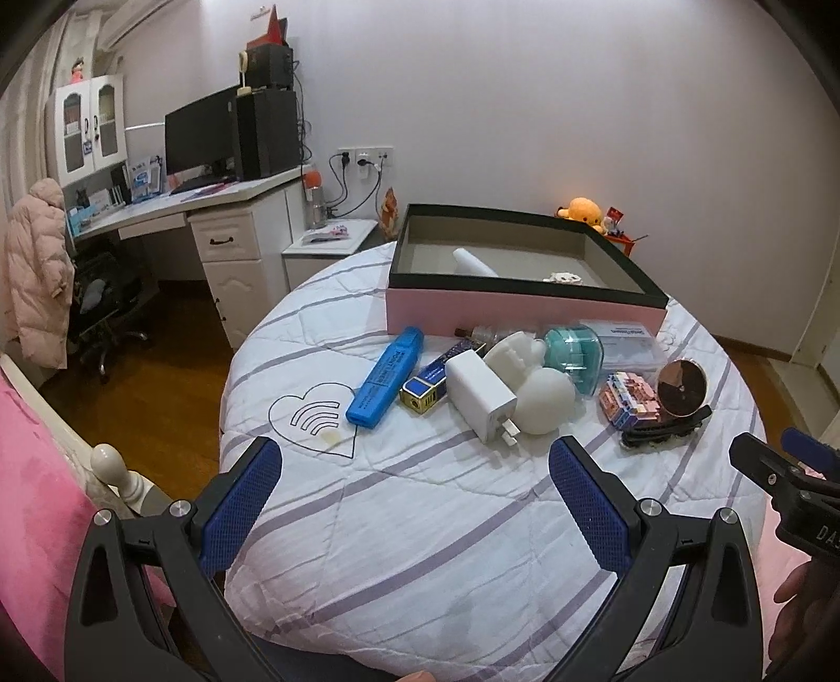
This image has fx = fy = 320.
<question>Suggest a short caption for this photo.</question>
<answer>Small items and a box on a quilted tabletop</answer>
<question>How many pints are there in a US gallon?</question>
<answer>There are eight pints in a US gallon.</answer>
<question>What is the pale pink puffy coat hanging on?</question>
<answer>A black office chair</answer>
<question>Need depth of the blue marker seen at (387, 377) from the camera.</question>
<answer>22cm</answer>
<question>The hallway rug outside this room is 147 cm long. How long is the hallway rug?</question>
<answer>147 cm</answer>
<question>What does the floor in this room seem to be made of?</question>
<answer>The floor seems to be made of brown wood or a wood-look laminate.</answer>
